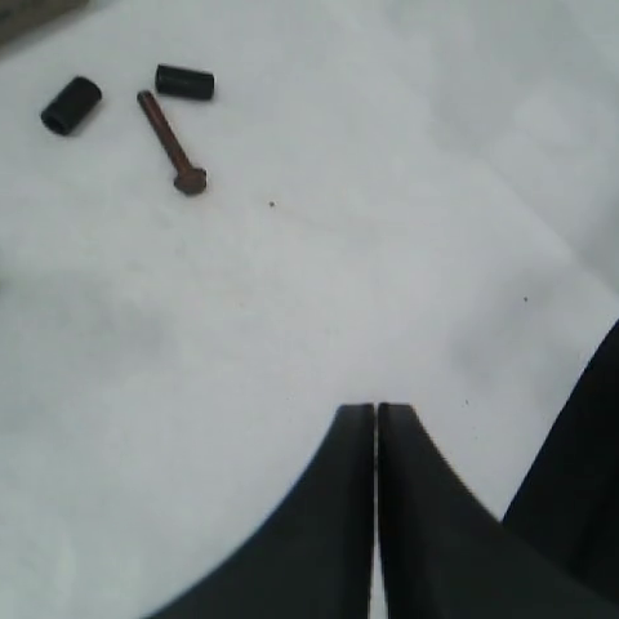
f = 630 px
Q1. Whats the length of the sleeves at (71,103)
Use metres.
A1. 0.036 metres.

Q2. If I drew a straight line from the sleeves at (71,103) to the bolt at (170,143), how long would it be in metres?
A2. 0.056 metres.

